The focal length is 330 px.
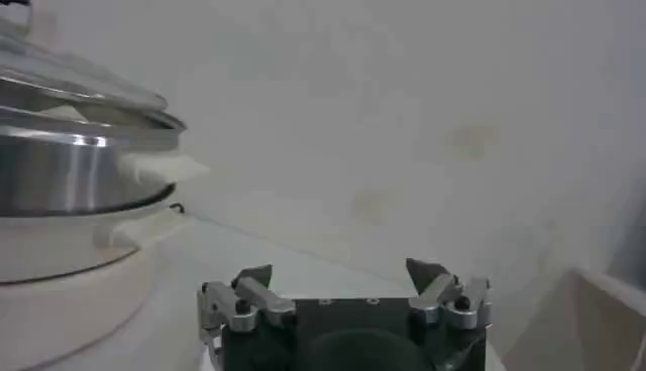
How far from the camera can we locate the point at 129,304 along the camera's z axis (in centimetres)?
35.3

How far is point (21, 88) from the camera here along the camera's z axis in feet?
0.713

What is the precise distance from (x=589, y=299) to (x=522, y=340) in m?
0.153

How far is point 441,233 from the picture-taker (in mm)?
647

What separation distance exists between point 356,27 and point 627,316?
30.18 inches

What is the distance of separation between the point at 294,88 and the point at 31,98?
445 millimetres

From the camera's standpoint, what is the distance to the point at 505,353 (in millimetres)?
684

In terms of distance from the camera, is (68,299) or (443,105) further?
(443,105)

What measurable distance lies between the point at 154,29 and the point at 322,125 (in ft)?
1.245

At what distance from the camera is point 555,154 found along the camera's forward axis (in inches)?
23.69

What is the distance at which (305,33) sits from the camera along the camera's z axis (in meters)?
0.604

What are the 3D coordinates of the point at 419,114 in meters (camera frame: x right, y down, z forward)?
(0.174, -0.140, 0.610)

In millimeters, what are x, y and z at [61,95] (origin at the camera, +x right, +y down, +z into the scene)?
(-193, -69, 237)

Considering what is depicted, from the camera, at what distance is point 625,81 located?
570mm

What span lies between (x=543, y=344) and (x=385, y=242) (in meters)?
0.396

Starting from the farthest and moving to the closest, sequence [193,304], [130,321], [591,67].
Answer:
1. [591,67]
2. [193,304]
3. [130,321]

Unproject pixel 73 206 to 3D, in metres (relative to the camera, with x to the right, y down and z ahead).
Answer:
(-0.193, 0.012, 0.248)

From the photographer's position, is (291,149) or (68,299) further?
(291,149)

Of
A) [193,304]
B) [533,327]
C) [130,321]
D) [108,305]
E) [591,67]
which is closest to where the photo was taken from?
[108,305]

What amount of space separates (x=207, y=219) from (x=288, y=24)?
414 mm

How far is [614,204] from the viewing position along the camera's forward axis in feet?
2.004

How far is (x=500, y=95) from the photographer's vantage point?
591 mm

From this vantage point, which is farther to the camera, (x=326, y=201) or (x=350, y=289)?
(x=326, y=201)
